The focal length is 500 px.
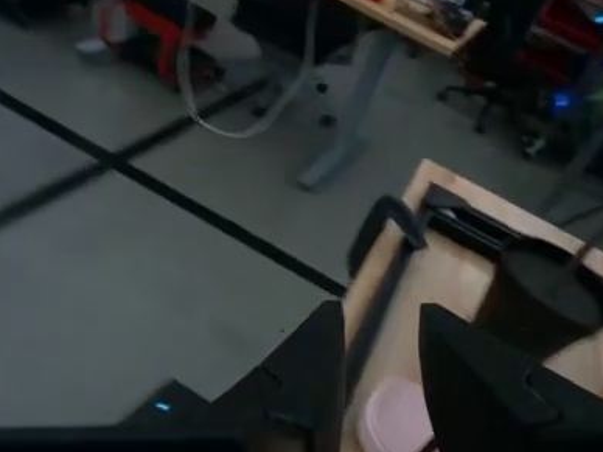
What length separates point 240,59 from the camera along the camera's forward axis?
9.829ft

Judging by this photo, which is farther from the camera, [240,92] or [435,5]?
[240,92]

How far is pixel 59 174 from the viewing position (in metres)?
1.836

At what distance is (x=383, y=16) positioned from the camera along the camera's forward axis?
175.4 cm

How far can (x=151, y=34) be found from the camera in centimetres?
256.5

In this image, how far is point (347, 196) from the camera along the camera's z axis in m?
2.340

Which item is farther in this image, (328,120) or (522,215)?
(328,120)

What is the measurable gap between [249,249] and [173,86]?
1.173m

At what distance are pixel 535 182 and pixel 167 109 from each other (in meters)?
2.323

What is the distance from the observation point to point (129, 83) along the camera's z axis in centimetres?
249.2

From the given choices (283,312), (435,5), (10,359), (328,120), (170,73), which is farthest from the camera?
(328,120)

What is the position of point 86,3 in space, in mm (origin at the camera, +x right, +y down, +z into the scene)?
(-1152, -1195, 2826)

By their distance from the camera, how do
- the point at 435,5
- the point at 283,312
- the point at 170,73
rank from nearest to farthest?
the point at 283,312
the point at 435,5
the point at 170,73

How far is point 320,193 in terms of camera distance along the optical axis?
7.504 feet

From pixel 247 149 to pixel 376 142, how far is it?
0.861 meters

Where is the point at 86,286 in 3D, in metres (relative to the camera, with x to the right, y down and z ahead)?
(-0.622, 0.177, 1.501)

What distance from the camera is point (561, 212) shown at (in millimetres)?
2648

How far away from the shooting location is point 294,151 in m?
2.504

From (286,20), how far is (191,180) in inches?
34.57

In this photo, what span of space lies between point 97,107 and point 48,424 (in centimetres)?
146.6

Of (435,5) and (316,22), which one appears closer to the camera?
(435,5)

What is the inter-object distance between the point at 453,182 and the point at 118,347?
1.022m

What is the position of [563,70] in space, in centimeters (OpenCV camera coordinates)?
(185.5, -110.2, 346.2)
